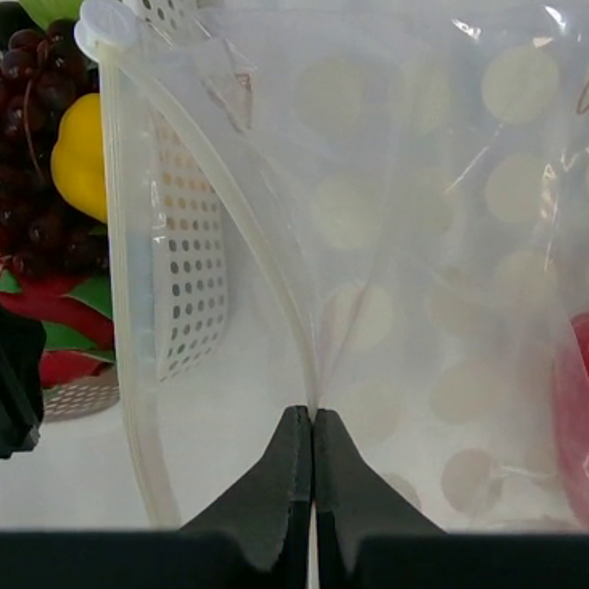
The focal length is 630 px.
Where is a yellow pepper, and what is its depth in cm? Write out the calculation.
Position in the image: (79, 177)
Edges: (74, 104), (81, 210)
Span in pixels = √((81 − 74)² + (210 − 104)²) = 106 px
True span ≈ 5.8 cm
Distance = focal length × true span ÷ span in pixels = 630 × 5.8 ÷ 106 = 34.5 cm
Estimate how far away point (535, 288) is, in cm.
29.7
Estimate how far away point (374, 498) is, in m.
0.091
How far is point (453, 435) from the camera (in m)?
0.323
